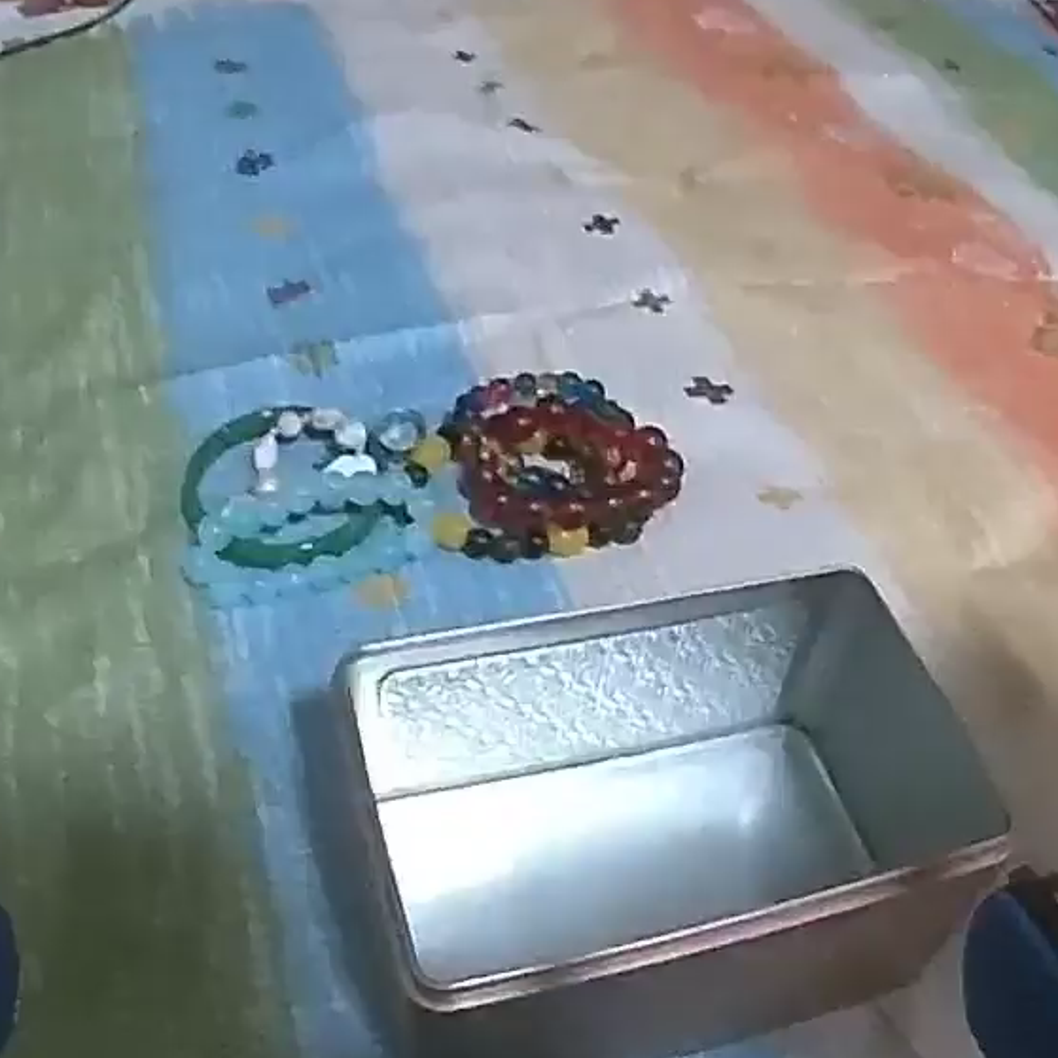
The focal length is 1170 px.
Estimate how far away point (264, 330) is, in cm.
46.0
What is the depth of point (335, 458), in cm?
41.0
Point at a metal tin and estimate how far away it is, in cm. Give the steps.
Location: (676, 824)
Opposite edges: (621, 608), (713, 1043)
Size in pixels = √((713 − 621)² + (1043 − 608)²) = 445 px
Actual size ≈ 11.0 cm
Distance from the camera = focal length × actual size / size in pixels = 1170 × 11.0 / 445 = 28.9 cm
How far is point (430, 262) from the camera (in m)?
0.494
